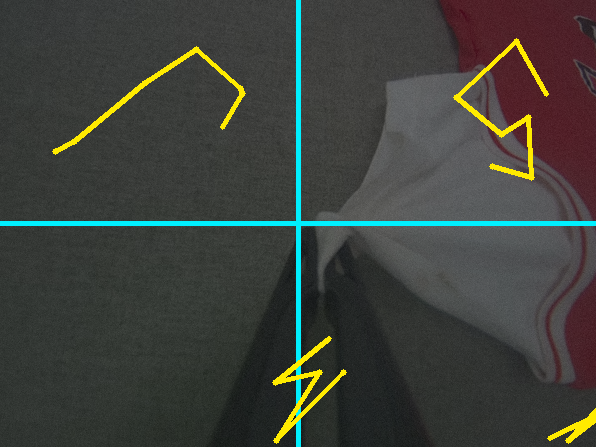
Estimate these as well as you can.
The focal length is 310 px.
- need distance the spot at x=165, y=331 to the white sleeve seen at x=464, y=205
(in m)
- 0.131 m
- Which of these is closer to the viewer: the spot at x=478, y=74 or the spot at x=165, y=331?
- the spot at x=165, y=331
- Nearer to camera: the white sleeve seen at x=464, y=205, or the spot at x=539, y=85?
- the white sleeve seen at x=464, y=205
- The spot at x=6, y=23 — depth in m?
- 0.164 m
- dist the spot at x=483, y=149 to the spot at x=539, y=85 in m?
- 0.085 m
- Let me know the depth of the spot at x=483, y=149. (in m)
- 0.143 m
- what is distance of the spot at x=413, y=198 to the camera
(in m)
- 0.127 m
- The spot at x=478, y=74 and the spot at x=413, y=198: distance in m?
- 0.096 m
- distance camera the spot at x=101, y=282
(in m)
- 0.119 m
